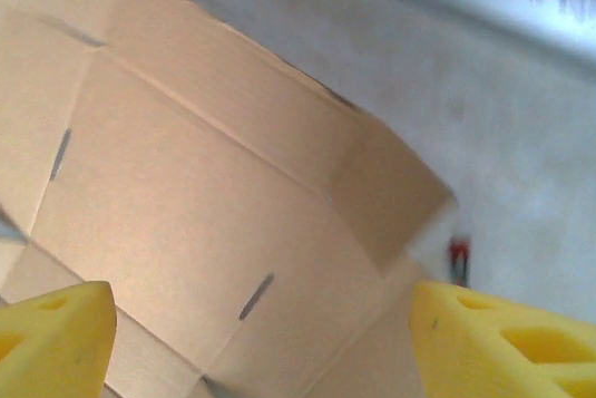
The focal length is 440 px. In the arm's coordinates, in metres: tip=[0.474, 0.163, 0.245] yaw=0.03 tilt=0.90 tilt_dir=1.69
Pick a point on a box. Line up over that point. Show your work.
Box: at (167, 162)
Where the gripper would land: (297, 331)
Error right in the image ≈ -0.065 m
Error up in the image ≈ 0.085 m
Image right, in the arm's axes = (cos(yaw), sin(yaw)) = (cos(0.03), sin(0.03)) = (1.000, 0.030)
Image up, in the arm's axes = (-sin(yaw), cos(yaw)) = (-0.030, 1.000)
Move = error right × image right + error up × image up = -0.065 × (1.000, 0.030) + 0.085 × (-0.030, 1.000) = (-0.068, 0.083) m
Goal = tip + move = (0.474, 0.163) + (-0.068, 0.083) = (0.406, 0.246) m
Distance to move = √((-0.068)² + 0.083²) = 0.107 m
Lined up to begin with (within 0.02 m)? 0.107 ≥ 0.02, so no
